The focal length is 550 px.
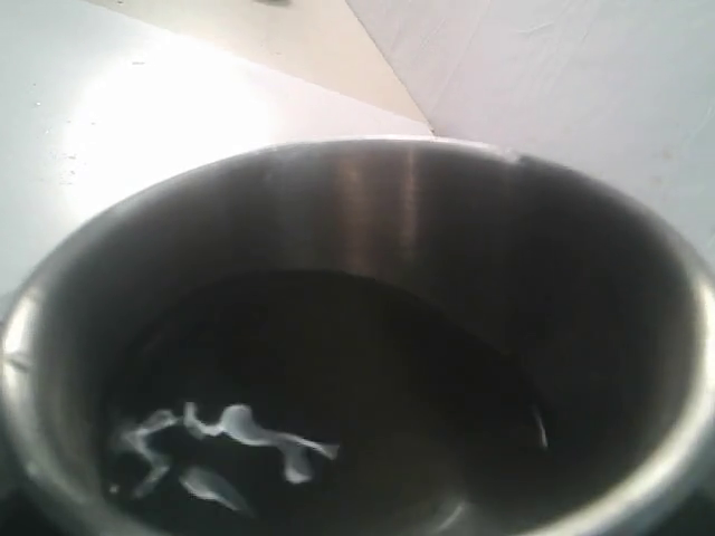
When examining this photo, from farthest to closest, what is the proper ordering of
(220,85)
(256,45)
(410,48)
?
(410,48) > (256,45) > (220,85)

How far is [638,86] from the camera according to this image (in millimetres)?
675

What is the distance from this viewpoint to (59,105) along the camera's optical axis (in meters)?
0.560

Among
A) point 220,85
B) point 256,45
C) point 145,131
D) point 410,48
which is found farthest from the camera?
point 410,48

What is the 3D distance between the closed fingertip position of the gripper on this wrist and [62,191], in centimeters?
41.6

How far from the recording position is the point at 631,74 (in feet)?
2.255

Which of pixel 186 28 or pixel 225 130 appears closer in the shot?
pixel 225 130

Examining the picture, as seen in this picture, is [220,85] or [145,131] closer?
[145,131]

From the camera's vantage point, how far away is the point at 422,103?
1.120 meters

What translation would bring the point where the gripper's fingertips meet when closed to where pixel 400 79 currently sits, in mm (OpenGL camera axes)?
(97, 397, -1104)

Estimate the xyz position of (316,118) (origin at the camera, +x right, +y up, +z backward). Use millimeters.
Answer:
(-59, 187, -823)

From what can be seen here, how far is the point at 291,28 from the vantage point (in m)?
1.137

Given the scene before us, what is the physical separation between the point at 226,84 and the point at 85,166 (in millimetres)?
336

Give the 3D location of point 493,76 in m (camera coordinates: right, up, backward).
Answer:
(0.232, 0.284, -0.938)

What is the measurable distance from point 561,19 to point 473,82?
7.73 inches

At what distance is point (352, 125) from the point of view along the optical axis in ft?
2.847

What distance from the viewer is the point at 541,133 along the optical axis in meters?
0.806

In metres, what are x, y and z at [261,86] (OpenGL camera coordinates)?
(-0.142, 0.237, -0.832)

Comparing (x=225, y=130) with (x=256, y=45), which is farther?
(x=256, y=45)

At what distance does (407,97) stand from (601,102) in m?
0.487

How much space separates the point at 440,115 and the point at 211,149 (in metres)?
0.560

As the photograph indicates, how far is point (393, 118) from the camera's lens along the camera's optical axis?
0.982 metres

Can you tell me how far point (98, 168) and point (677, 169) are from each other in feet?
1.938

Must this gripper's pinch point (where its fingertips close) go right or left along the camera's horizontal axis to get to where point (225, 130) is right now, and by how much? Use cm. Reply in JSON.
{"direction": "left", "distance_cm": 16.0}

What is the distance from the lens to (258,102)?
78.3cm

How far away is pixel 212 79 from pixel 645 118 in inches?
22.13
